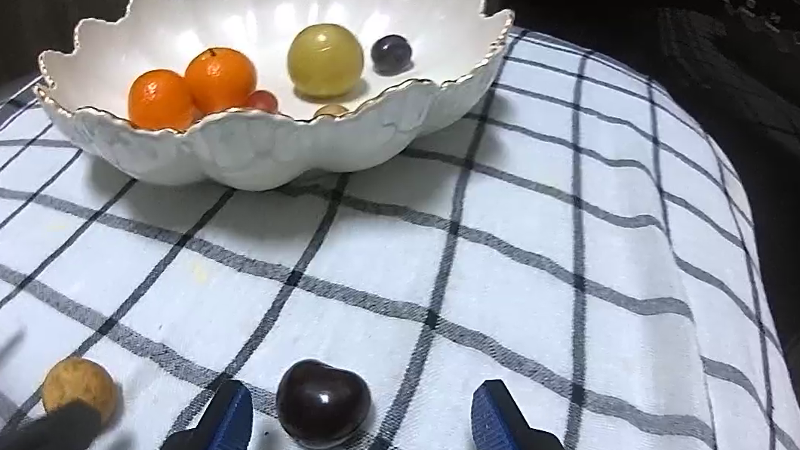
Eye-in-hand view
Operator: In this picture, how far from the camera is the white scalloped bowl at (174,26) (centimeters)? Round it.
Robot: Around 32 centimeters
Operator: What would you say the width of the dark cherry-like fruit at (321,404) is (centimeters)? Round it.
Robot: Around 3 centimeters
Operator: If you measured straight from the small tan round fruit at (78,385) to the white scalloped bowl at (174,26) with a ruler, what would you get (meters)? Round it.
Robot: Around 0.30 meters
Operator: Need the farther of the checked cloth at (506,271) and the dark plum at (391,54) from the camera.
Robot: The dark plum
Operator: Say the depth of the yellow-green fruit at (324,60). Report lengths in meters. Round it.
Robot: Around 0.25 meters
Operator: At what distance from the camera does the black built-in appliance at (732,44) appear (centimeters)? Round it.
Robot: Around 28 centimeters
